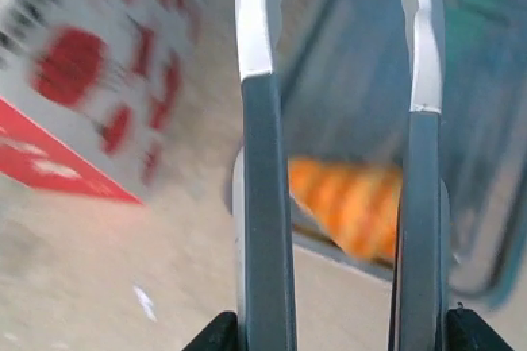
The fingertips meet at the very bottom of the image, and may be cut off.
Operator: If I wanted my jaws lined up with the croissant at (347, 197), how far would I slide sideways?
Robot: Roughly 2 mm right for the croissant at (347, 197).
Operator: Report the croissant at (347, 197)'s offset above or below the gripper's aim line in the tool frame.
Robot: It's 150 mm down.
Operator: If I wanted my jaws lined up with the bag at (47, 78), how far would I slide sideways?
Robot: Roughly 159 mm left for the bag at (47, 78).
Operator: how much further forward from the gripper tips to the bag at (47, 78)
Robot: 196 mm from the fingertips.
